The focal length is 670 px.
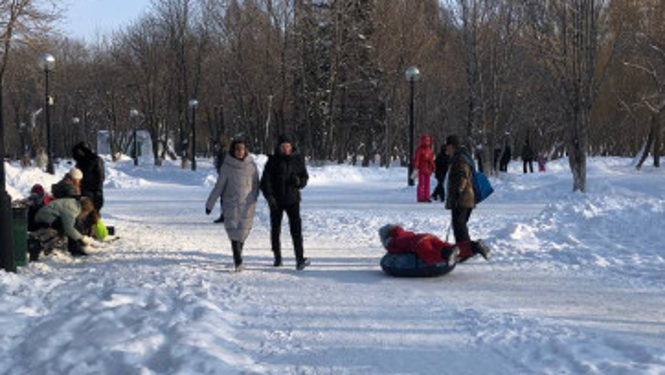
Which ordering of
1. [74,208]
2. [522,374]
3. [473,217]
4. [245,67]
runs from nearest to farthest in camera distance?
[522,374] → [74,208] → [473,217] → [245,67]

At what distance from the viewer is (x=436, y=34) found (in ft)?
145

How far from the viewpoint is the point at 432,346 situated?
17.5 feet

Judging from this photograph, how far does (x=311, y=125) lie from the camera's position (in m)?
44.0

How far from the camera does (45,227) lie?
9.82 m

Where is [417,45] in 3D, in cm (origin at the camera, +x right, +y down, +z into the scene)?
(540, -898, 4177)

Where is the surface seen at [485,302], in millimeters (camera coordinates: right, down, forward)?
(1533, 1140, 6695)

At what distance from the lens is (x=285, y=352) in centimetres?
536

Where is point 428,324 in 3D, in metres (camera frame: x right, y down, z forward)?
(0.85, 1.20, 5.94)

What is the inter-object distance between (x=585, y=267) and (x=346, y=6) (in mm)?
32828

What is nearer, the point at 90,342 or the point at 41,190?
the point at 90,342

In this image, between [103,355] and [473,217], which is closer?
[103,355]

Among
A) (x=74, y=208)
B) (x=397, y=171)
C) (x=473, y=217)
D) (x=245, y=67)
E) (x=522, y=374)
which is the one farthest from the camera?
(x=245, y=67)

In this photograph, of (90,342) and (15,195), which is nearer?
(90,342)

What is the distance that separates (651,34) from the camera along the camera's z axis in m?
27.3

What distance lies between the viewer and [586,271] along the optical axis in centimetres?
819

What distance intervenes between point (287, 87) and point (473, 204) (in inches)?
1287

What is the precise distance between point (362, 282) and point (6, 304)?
3666 mm

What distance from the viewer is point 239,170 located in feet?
28.8

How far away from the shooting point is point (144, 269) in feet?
29.2

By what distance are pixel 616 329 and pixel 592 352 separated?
75 centimetres

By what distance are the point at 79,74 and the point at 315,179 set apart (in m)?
43.2

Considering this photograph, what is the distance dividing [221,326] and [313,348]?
1.02 metres
